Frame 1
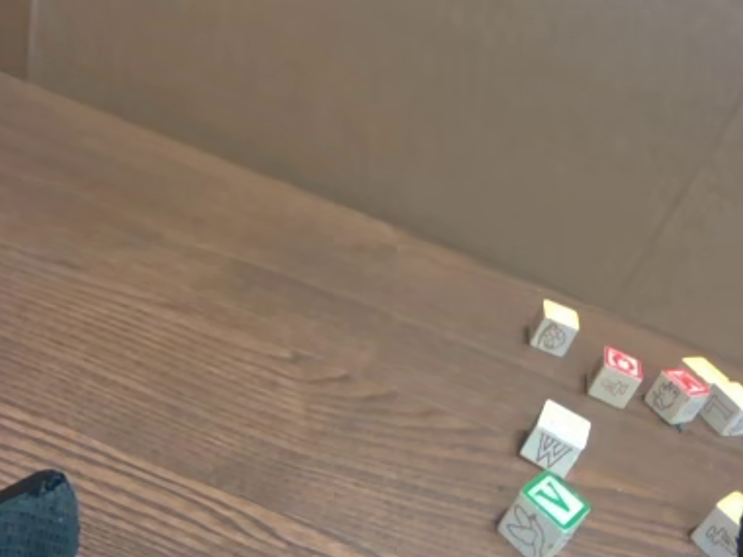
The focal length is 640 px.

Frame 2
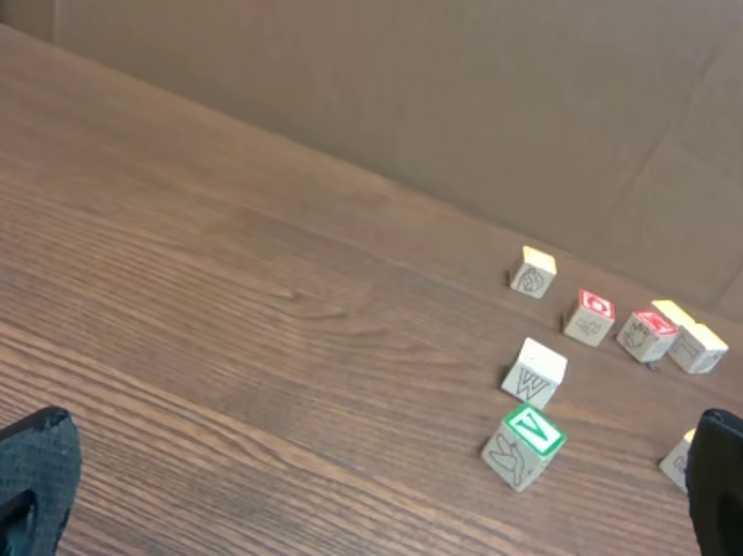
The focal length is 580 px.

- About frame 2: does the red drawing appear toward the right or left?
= right
